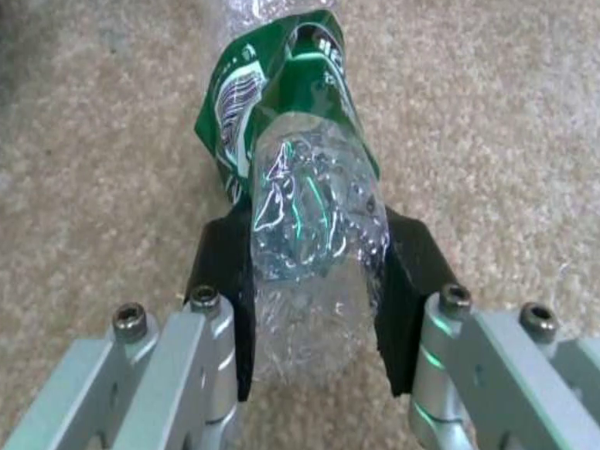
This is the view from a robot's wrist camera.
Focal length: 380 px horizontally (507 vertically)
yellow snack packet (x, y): Not in frame.
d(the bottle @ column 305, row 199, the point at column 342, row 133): 2.4 cm.
